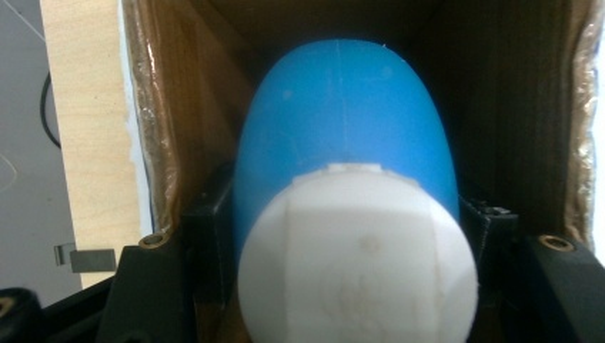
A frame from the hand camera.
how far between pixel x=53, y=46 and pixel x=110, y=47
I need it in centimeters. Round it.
Estimated: 6cm.
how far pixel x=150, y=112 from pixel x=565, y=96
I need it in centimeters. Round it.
About 10cm, straight-line.
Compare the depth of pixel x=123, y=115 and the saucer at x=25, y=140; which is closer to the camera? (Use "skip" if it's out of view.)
skip
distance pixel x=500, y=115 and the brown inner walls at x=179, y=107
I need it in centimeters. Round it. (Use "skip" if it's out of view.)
It comes to 10cm.
